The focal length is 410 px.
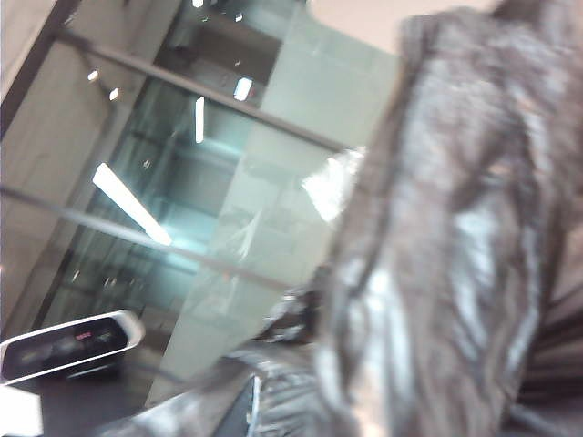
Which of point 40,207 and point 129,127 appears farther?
point 129,127

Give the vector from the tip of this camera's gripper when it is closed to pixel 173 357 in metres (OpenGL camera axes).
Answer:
(-0.774, -0.854, -2.548)

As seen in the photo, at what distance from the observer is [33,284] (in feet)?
9.765

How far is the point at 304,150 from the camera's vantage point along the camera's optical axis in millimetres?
2947

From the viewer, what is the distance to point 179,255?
9.220 feet

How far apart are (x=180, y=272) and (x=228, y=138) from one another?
3.392 feet

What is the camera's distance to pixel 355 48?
10.218 ft

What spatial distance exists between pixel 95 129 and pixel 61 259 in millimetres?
1030

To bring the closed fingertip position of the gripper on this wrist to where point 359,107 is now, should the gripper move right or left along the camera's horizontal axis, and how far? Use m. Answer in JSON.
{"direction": "right", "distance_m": 0.470}

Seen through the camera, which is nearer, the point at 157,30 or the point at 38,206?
the point at 38,206

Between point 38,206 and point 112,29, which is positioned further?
point 112,29

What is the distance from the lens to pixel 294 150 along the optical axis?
2.937 meters

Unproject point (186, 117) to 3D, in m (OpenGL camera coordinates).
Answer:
(-0.864, 0.778, -3.248)

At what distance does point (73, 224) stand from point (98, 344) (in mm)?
3203

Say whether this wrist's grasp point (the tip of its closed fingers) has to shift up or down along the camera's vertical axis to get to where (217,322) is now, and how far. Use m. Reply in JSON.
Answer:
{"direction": "down", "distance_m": 0.654}

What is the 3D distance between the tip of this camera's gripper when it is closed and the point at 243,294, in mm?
2729

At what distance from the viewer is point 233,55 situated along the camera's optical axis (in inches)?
127.73

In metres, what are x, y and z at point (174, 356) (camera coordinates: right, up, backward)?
(-0.778, -0.886, -2.646)

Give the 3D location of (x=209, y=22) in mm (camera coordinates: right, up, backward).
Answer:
(-698, 1554, -3317)

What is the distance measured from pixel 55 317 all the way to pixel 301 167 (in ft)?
6.721

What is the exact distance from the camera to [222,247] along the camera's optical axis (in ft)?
9.135

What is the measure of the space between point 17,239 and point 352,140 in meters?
2.427

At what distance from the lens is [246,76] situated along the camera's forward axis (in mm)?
3193

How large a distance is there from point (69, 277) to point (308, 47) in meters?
2.412

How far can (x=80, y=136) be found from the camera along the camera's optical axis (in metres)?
3.140
